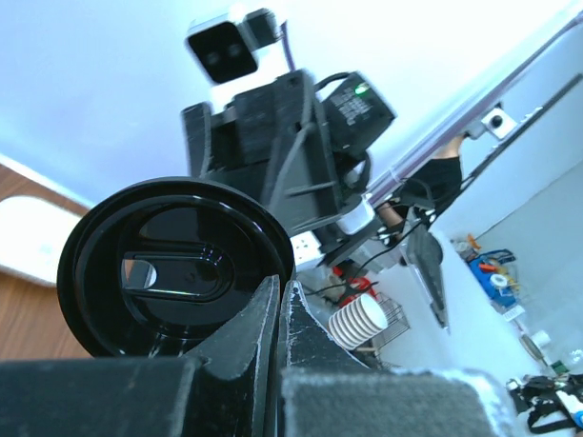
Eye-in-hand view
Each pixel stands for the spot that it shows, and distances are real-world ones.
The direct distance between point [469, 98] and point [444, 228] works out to 144.4 cm.
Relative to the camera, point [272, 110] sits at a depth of 25.6 cm.
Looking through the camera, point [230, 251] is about 15.2 cm away.
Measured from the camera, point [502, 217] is 197.3 cm away.
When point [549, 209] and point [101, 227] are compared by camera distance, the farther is point [549, 209].
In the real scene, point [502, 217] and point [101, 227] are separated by 220.3 cm, point to point.
